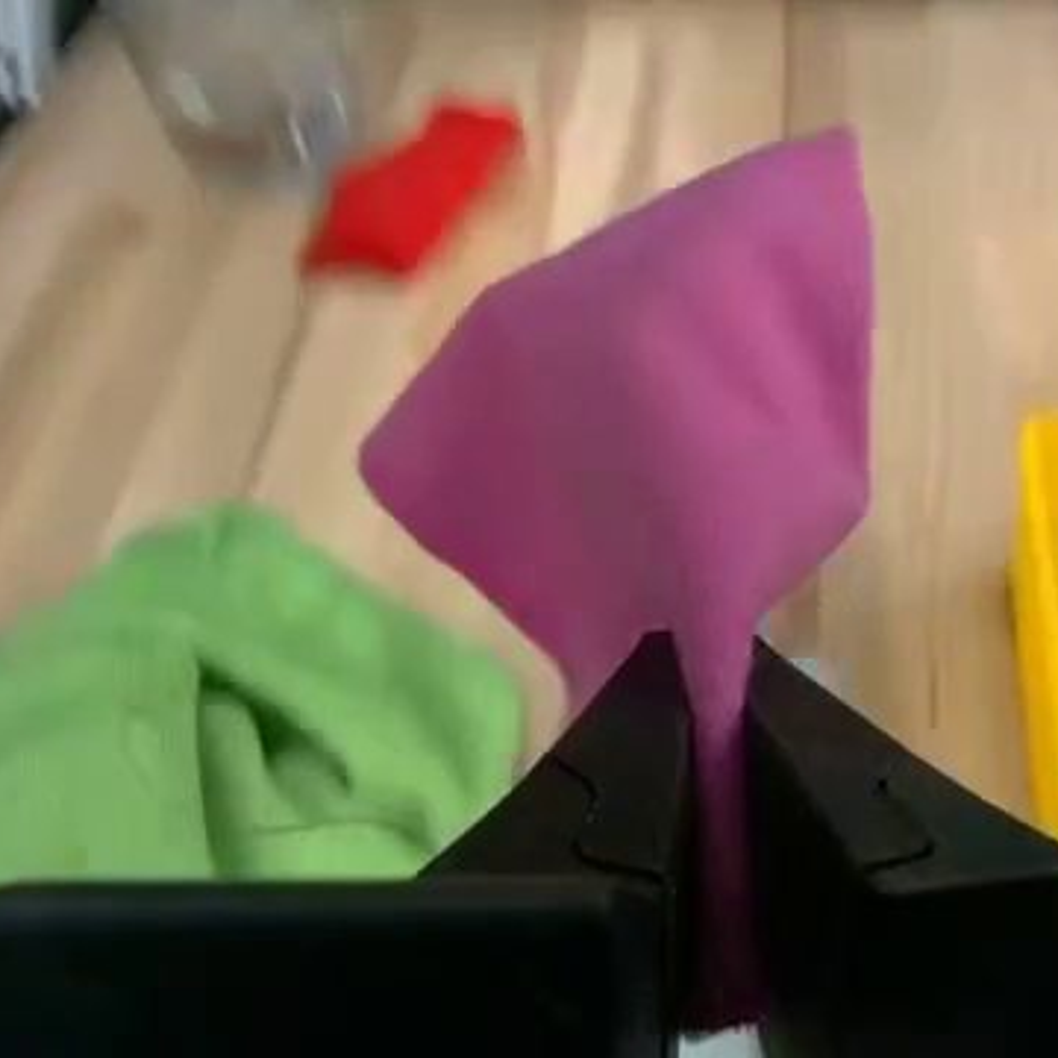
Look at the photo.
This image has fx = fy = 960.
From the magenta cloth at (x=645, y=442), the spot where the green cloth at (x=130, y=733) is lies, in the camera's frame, 12.2 cm to the left, 6.1 cm down and 12.3 cm forward.
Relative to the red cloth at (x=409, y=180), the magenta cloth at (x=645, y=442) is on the right in the image.
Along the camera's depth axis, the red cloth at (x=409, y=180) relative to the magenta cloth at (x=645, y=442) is farther.
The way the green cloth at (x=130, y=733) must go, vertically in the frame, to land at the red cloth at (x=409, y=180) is up.
